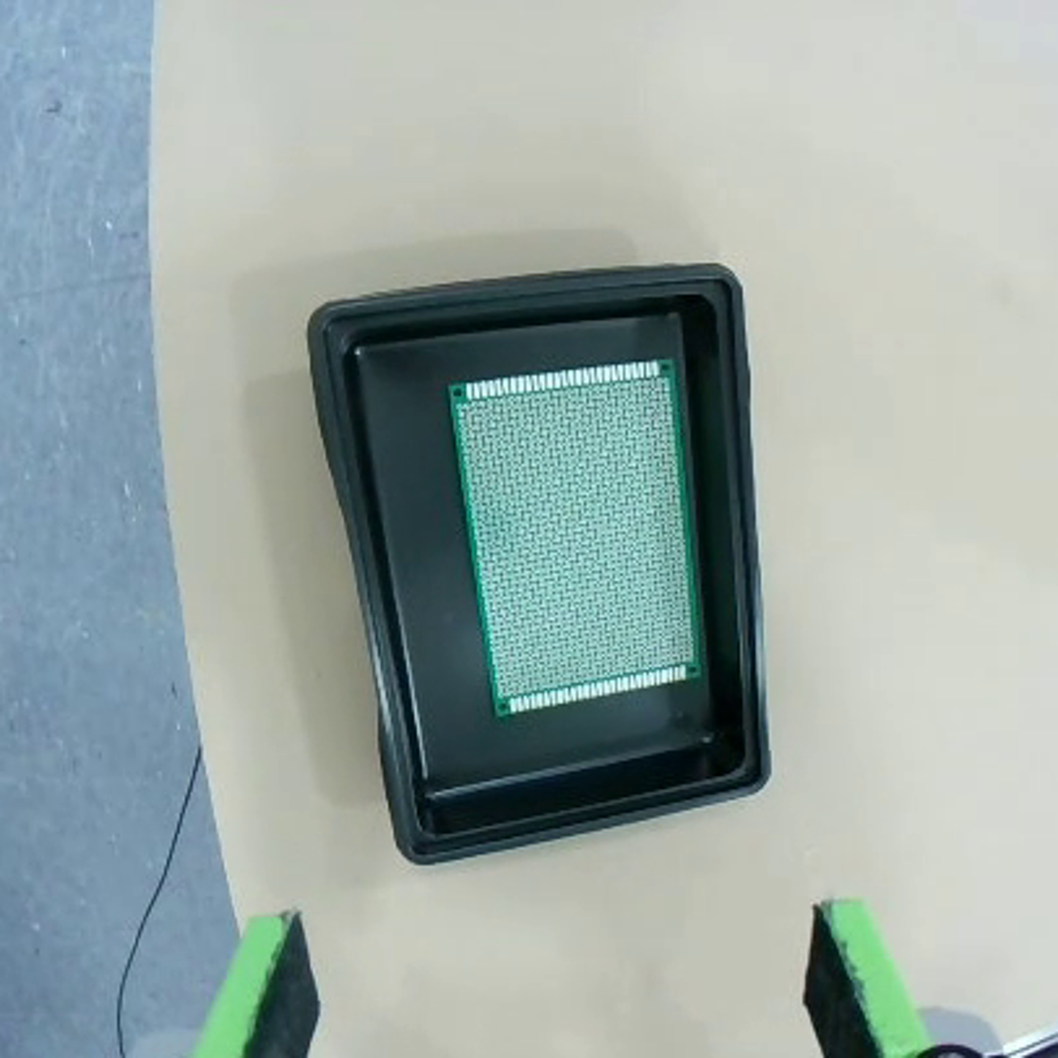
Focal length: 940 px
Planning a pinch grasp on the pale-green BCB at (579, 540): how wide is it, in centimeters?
My estimate is 8.0 cm.
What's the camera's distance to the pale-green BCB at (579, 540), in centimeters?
It's roughly 33.0 cm from the lens.
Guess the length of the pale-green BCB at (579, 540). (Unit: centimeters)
It measures roughly 11.9 cm.
